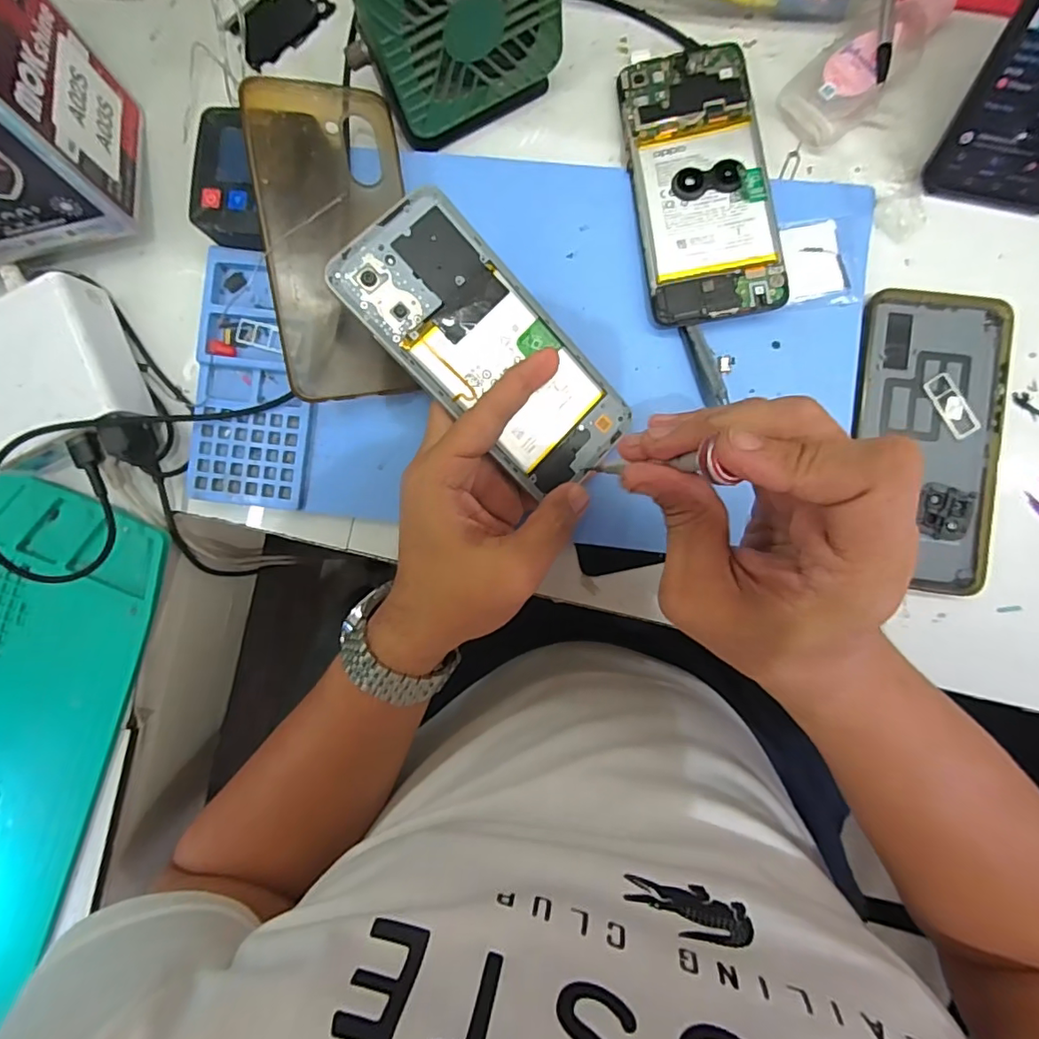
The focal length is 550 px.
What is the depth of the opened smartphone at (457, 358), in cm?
28.6
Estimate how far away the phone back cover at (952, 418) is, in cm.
31.5
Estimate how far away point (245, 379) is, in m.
0.323
